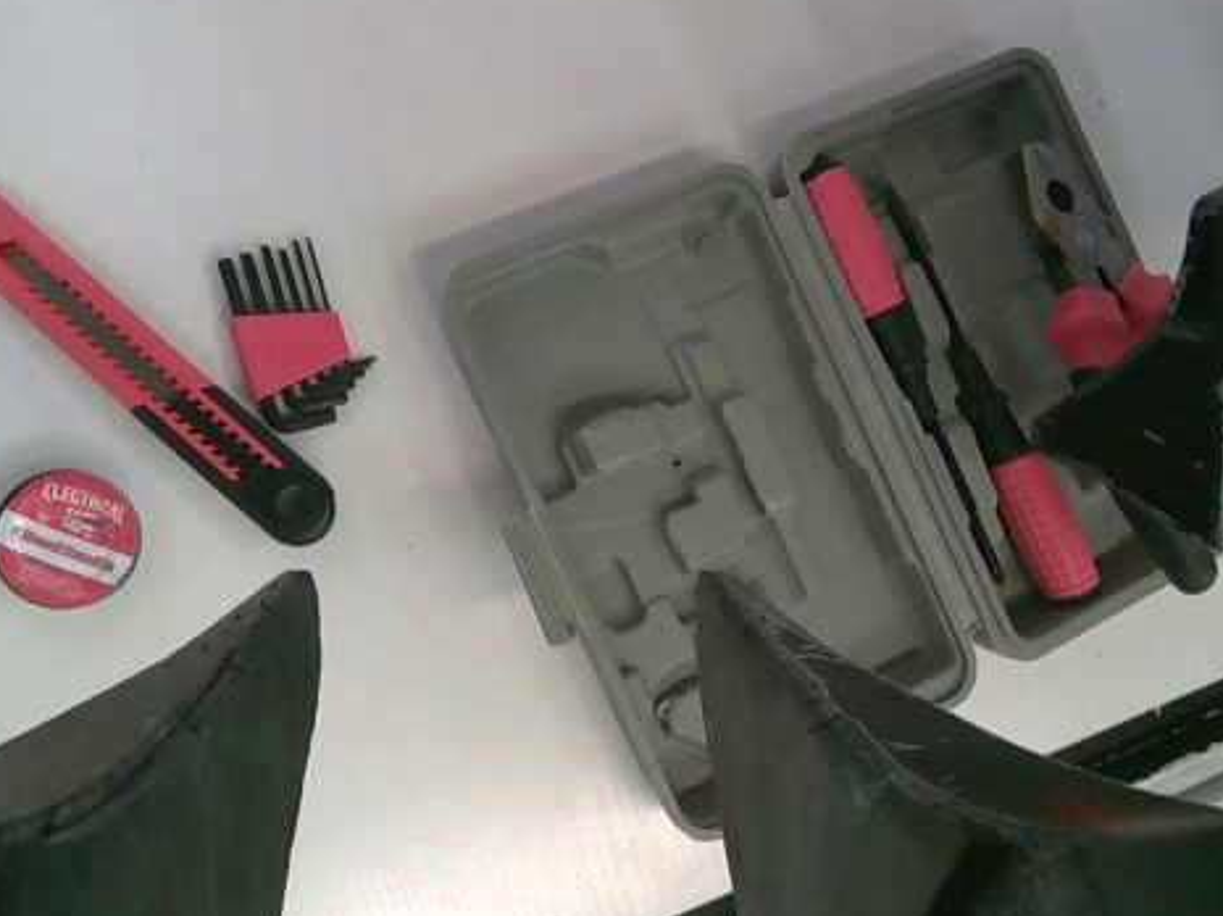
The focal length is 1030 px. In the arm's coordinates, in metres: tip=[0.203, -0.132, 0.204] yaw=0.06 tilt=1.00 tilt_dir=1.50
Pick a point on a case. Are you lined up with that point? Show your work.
Case: pixel (690, 404)
Going straight down, the gripper lands at: (404, 595)
Offset right in the image ≈ 0.096 m
Offset up in the image ≈ 0.063 m
Image right, in the arm's axes = (cos(yaw), sin(yaw)) = (cos(0.06), sin(0.06)) = (0.998, 0.060)
Image up, in the arm's axes = (-sin(yaw), cos(yaw)) = (-0.060, 0.998)
Move = offset right × image right + offset up × image up = 0.096 × (0.998, 0.060) + 0.063 × (-0.060, 0.998) = (0.092, 0.069) m
Target = tip + move = (0.203, -0.132) + (0.092, 0.069) = (0.295, -0.063) m
Length of the move = √(0.092² + 0.069²) = 0.115 m
Lined up (within 0.02 m)? 0.115 ≥ 0.02, so no
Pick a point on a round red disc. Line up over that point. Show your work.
Round red disc: pixel (67, 533)
Going straight down, the gripper lands at: (404, 595)
Offset right in the image ≈ -0.103 m
Offset up in the image ≈ 0.019 m
Image right, in the arm's axes = (cos(yaw), sin(yaw)) = (cos(0.06), sin(0.06)) = (0.998, 0.060)
Image up, in the arm's axes = (-sin(yaw), cos(yaw)) = (-0.060, 0.998)
Move = offset right × image right + offset up × image up = -0.103 × (0.998, 0.060) + 0.019 × (-0.060, 0.998) = (-0.104, 0.013) m
Target = tip + move = (0.203, -0.132) + (-0.104, 0.013) = (0.099, -0.119) m
Length of the move = √((-0.104)² + 0.013²) = 0.105 m
Already lined up (within 0.02 m)? 0.105 ≥ 0.02, so no
